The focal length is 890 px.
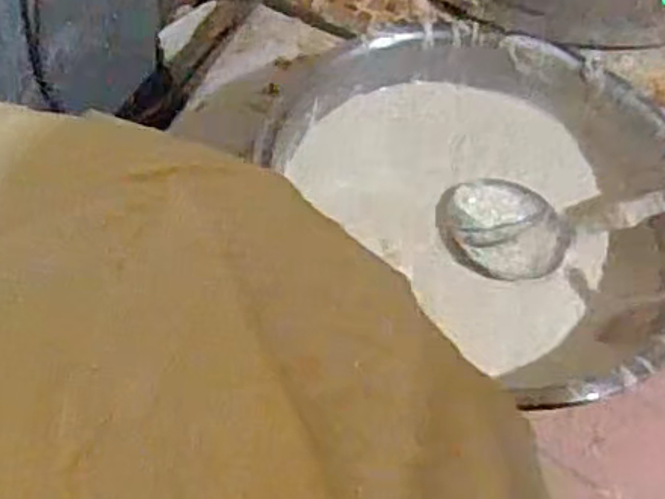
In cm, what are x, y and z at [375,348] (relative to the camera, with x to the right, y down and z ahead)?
(2.5, 5.9, 56.6)

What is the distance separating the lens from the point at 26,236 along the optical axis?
0.55 m

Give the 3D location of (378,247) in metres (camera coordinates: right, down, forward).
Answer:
(0.040, -0.004, 0.818)

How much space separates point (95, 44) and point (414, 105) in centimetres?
36.4

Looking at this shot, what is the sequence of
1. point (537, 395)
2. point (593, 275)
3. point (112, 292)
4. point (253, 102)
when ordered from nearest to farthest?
1. point (112, 292)
2. point (537, 395)
3. point (593, 275)
4. point (253, 102)

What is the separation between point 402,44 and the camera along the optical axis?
0.88m

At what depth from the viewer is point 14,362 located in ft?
1.69

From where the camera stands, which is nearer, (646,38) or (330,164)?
(330,164)

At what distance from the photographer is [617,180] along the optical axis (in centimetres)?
85.4

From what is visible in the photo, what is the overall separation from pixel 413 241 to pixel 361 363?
27.9 centimetres

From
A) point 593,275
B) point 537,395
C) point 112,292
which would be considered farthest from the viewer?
point 593,275

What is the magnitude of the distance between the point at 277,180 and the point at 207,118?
0.35 m

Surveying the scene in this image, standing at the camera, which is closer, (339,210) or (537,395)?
(537,395)

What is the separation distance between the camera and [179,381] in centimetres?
53.2

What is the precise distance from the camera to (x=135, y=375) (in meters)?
0.53

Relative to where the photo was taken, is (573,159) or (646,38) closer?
(573,159)

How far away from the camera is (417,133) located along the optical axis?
0.88m

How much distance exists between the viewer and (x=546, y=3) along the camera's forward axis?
0.99 m

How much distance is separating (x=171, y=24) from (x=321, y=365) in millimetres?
707

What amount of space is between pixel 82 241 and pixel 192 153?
0.323 ft

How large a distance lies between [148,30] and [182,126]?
15.8 centimetres

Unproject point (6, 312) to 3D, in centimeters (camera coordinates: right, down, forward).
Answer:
(-19.7, 3.8, 52.7)

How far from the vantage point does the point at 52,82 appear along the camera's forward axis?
947mm
